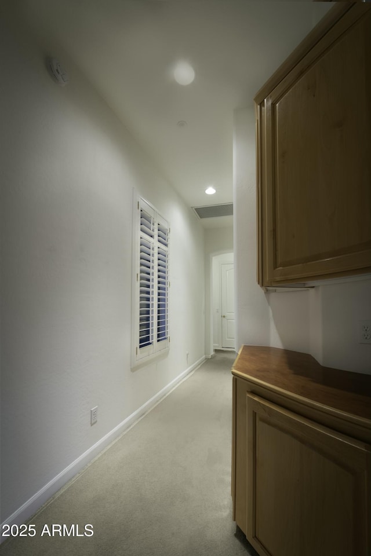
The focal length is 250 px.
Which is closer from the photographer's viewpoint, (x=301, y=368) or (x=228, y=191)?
(x=301, y=368)

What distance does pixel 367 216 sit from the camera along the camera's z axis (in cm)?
92

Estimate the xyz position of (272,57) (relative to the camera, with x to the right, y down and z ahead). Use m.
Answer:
(0.60, -1.51, 1.74)

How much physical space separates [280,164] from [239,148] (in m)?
0.97

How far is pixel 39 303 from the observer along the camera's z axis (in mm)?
1499

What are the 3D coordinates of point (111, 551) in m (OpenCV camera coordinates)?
(-0.35, 1.27, 1.18)

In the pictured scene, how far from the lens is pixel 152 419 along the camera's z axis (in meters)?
2.58

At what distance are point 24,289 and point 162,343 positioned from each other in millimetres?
1994

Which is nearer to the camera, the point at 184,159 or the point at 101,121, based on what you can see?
the point at 101,121

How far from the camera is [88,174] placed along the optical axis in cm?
197

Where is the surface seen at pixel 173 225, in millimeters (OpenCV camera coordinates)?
(-181, -770, 3697)

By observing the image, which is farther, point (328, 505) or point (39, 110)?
point (39, 110)

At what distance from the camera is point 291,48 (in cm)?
168

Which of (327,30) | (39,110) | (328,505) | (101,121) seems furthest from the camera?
(101,121)

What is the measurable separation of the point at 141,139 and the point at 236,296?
6.29ft

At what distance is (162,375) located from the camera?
3207mm

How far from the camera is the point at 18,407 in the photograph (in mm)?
1352

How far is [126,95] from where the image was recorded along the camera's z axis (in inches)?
81.3

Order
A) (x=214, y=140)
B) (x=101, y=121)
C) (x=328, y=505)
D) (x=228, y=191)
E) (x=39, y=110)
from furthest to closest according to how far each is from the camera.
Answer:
(x=228, y=191)
(x=214, y=140)
(x=101, y=121)
(x=39, y=110)
(x=328, y=505)

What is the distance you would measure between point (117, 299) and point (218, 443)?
1.49m

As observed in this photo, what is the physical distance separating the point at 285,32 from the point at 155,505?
116 inches

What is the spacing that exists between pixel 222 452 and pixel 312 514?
1312 mm

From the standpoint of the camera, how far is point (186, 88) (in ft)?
6.54
